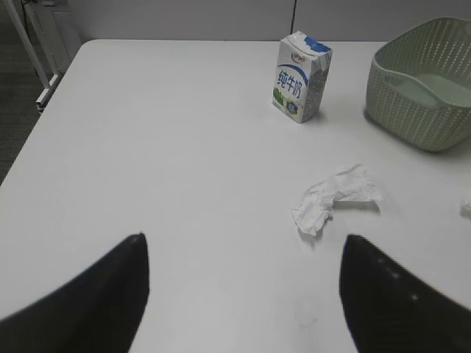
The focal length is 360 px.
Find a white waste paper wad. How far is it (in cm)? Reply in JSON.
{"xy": [350, 184], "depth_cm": 43.2}
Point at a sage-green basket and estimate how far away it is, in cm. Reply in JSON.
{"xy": [419, 107], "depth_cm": 44.8}
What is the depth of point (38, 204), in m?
0.43
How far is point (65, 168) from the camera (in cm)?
47.5
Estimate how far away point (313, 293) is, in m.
0.36
